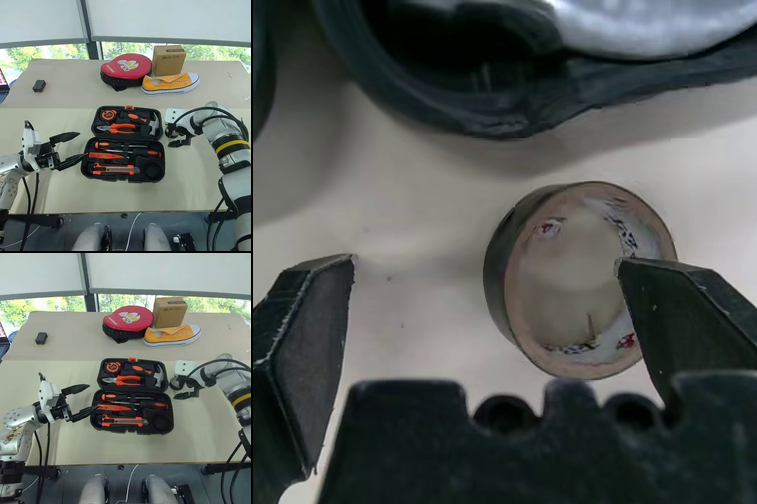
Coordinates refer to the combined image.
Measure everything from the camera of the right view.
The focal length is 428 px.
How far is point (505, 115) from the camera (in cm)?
9.4
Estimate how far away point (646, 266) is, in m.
0.108
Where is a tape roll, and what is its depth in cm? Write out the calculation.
Pixel: (579, 277)
Endpoints: (541, 367), (607, 183)
Size in pixels = √((607 - 541)² + (367 - 183)²) = 195 px
Actual size ≈ 5.1 cm
Depth = focal length · actual size / size in pixels = 428 · 5.1 / 195 = 11.2 cm
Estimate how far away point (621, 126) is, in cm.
11.9
